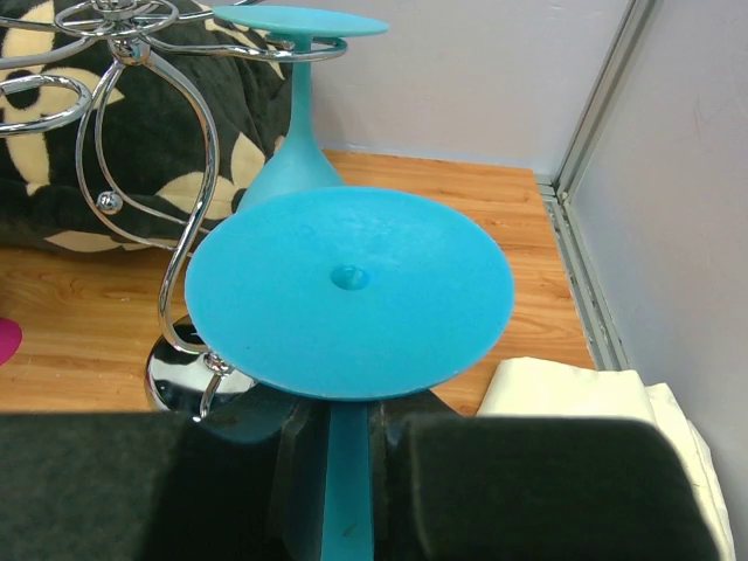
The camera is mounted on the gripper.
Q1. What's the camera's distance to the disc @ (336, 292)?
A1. 10.1 cm.

